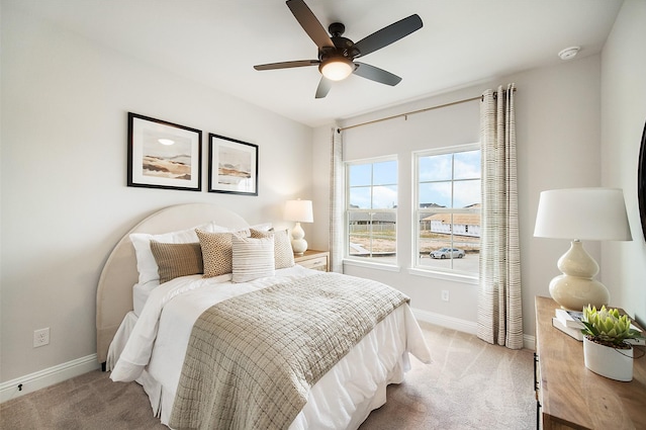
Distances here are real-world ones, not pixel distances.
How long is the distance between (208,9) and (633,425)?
280cm

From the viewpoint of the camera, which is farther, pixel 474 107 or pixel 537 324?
pixel 474 107

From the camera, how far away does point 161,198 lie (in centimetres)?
256

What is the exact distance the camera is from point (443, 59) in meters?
2.36

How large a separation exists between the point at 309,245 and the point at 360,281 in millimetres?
2227

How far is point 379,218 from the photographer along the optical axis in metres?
3.73

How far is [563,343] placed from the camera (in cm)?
122

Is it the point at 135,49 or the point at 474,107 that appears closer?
the point at 135,49

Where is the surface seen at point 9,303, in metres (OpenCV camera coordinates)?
(-2.15, 0.60, 1.81)

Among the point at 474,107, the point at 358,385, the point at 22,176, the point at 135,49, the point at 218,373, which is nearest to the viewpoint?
the point at 218,373

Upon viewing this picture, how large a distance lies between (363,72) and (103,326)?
289cm

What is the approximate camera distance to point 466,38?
2.08 meters

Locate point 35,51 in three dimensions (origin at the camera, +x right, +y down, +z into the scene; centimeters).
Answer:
(-207, -118, 190)

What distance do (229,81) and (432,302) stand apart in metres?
3.39

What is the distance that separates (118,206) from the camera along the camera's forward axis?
7.52 feet

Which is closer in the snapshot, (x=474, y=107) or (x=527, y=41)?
(x=527, y=41)

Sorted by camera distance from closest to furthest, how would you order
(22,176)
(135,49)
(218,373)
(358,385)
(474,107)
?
(218,373) → (358,385) → (22,176) → (135,49) → (474,107)

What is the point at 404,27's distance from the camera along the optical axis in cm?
155

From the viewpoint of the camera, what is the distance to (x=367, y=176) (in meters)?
3.85

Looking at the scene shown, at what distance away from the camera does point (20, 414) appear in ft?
5.43

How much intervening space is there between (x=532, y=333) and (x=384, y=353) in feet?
5.78

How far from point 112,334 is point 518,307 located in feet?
11.8

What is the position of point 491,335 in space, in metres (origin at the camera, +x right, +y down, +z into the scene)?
(1.66, 1.19, 2.58)
